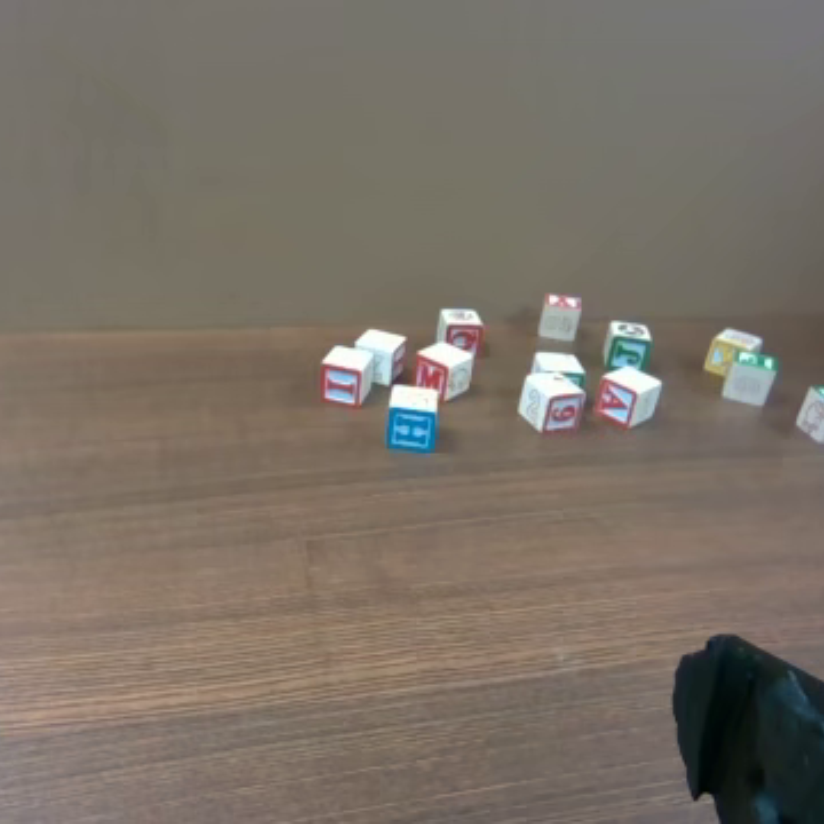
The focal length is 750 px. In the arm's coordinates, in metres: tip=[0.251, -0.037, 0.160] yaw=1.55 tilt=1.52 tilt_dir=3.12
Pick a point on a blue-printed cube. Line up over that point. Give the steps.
Blue-printed cube: pixel (413, 424)
Going straight down, the gripper lands: below the picture
Error right in the picture ~ 0.052 m
Error up in the picture ~ 0.334 m
Picture right, in the arm's axes = (cos(yaw), sin(yaw)) = (cos(1.55), sin(1.55)) = (0.021, 1.000)
Picture up, in the arm's axes = (-sin(yaw), cos(yaw)) = (-1.000, 0.021)
Move = error right * picture right + error up * picture up = 0.052 * (0.021, 1.000) + 0.334 * (-1.000, 0.021) = (-0.333, 0.059) m
Target = tip + move = (0.251, -0.037) + (-0.333, 0.059) = (-0.082, 0.022) m
Length of the move = sqrt((-0.333)**2 + 0.059**2) = 0.338 m
Lined up already (within 0.02 m)? 0.338 >= 0.02, so no
